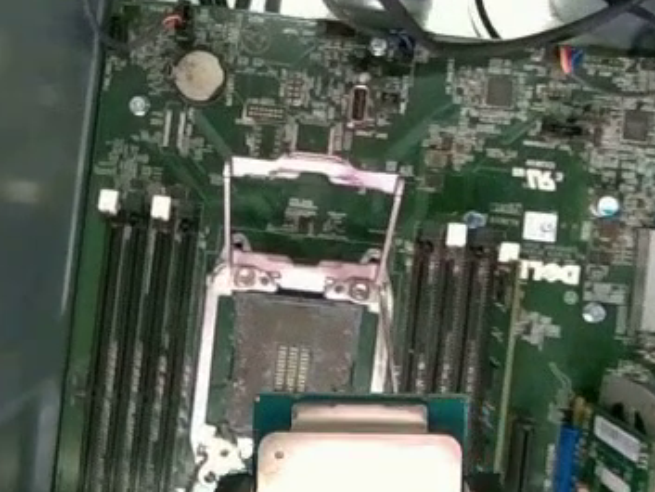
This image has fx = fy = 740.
Answer this for the image: the spot at pixel (316,10) closer to the camera than the spot at pixel (21,116)? Reply YES or NO.
Answer:
NO
Report the depth value at the spot at pixel (67,407). Use centimeters.
Answer:
30.0 centimetres
The spot at pixel (175,338) or the spot at pixel (28,286), which one's closer?
Answer:
The spot at pixel (28,286)
How far is the spot at pixel (316,10) away from the spot at pixel (67,407)? Use centimeters.
Answer:
19.5 centimetres
What depth does the camera see the spot at pixel (84,0) at? Use centimeters.
Answer:
26.2 centimetres
